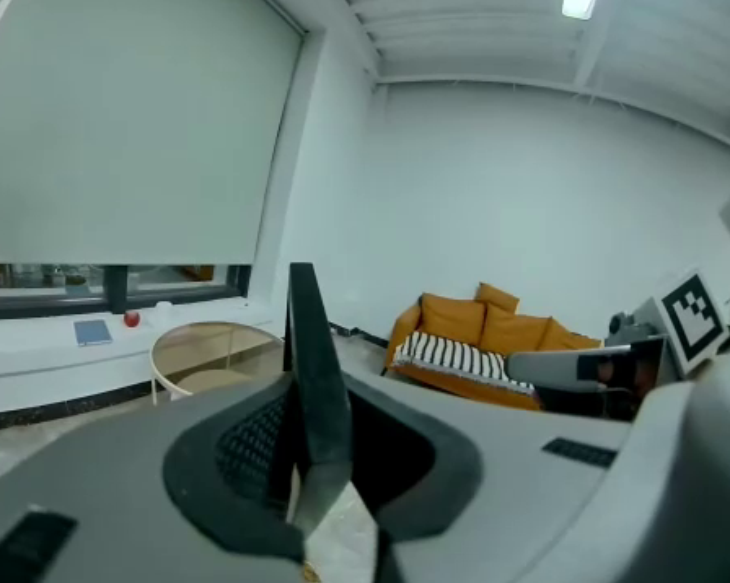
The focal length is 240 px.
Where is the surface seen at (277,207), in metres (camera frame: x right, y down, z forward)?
(-0.586, -0.570, 1.536)

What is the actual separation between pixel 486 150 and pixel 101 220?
277.0 centimetres

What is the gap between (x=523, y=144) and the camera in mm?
1837

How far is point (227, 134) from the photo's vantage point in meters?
1.093

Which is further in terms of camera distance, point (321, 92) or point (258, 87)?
point (321, 92)

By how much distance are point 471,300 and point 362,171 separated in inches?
63.32

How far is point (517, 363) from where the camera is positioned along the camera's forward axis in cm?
20.6

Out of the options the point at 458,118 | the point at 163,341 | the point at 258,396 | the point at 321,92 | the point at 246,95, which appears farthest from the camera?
the point at 458,118

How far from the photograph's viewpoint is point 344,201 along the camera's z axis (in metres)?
2.178

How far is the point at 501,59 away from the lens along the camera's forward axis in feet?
5.201

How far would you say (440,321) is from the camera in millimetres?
2053

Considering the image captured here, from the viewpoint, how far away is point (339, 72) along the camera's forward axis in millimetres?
1530

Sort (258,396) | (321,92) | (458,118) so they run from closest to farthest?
(258,396)
(321,92)
(458,118)

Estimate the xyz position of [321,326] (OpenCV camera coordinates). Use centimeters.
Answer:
(-2.0, 1.7, 11.4)

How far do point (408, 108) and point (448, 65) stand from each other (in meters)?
0.576

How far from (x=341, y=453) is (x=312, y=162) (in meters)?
1.840

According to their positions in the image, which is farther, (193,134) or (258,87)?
(258,87)

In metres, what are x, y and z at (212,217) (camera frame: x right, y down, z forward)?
(-0.876, -0.419, 1.207)

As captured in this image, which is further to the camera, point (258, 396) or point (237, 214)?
point (237, 214)

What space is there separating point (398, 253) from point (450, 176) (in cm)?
85.9

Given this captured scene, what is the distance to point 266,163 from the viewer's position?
1445 millimetres

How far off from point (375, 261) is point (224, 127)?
1.740m

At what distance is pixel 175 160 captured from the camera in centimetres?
88.1
